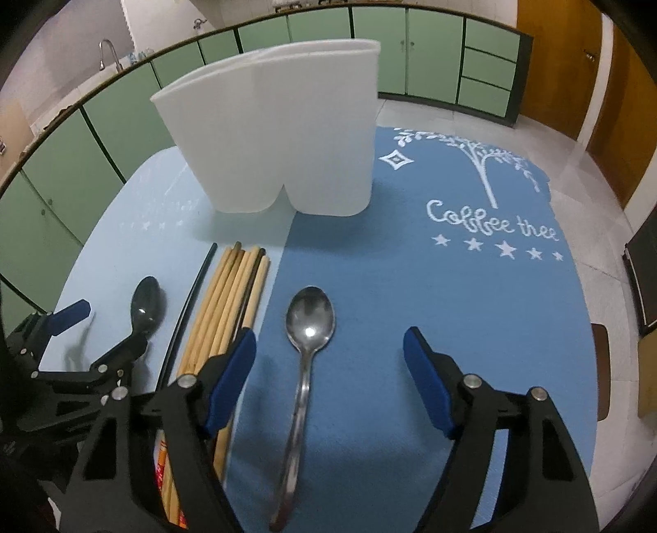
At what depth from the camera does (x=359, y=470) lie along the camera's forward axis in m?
0.099

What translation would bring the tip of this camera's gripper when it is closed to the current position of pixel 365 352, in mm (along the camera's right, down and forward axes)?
(19, 10, 5)

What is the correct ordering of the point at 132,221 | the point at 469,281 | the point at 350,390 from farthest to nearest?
the point at 132,221 → the point at 469,281 → the point at 350,390

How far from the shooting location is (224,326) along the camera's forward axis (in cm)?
14.6

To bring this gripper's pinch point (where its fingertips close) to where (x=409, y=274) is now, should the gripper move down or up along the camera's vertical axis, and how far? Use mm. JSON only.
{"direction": "up", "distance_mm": 33}

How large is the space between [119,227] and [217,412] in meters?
0.297

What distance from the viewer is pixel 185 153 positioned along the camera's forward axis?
151mm

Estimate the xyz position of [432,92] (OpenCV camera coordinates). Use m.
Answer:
(0.714, -1.229, 1.326)

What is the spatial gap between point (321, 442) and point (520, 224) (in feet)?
0.729

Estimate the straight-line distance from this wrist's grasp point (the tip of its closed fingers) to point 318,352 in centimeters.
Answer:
1.6

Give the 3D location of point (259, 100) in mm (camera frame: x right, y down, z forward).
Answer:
(-39, -94, 114)

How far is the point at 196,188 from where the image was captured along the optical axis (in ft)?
0.780

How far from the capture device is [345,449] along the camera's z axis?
0.106m

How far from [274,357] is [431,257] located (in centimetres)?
12.0

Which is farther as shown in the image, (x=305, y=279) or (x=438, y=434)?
(x=305, y=279)

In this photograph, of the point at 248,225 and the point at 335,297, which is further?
the point at 248,225

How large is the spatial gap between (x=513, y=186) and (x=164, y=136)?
5.545 feet

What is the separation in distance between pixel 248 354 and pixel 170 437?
0.059 metres

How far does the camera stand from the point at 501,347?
0.404ft

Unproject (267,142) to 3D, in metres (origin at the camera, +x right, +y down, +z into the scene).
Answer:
(-0.040, -0.083, 0.146)

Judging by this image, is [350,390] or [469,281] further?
[469,281]

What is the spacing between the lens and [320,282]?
162mm

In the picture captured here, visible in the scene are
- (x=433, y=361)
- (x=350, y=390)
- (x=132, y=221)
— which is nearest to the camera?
(x=433, y=361)

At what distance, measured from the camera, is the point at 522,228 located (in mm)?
168

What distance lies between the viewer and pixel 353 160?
0.147 m

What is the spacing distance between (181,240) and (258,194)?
0.084 m

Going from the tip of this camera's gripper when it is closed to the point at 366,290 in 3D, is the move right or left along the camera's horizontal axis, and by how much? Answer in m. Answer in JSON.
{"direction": "right", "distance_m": 0.021}
